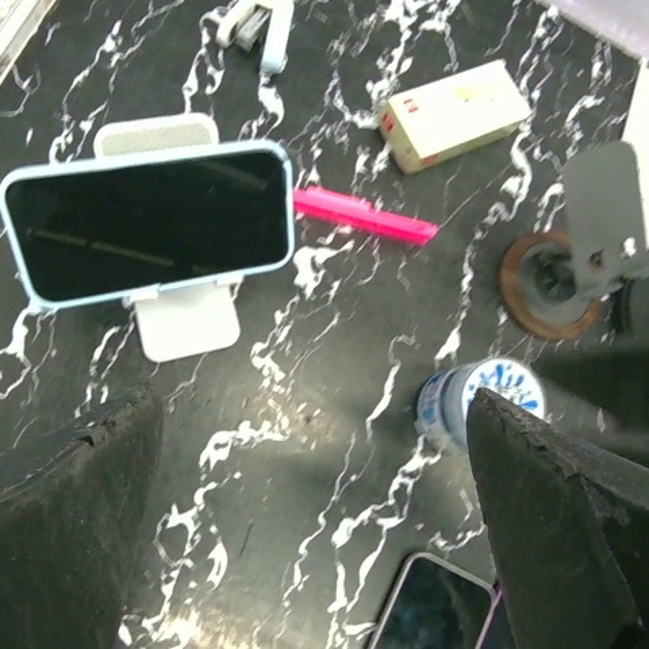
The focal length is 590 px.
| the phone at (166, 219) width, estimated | 2.9 in |
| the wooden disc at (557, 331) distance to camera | 18.8 in |
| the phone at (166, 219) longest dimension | 6.0 in |
